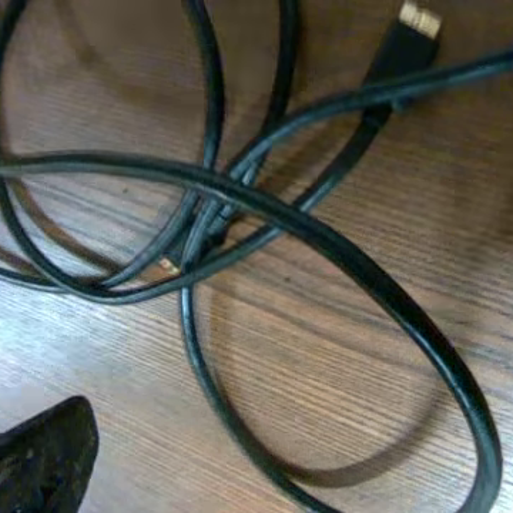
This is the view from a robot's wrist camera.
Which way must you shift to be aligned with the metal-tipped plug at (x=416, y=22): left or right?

Right.

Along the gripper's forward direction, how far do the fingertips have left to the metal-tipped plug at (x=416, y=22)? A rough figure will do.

8 cm.

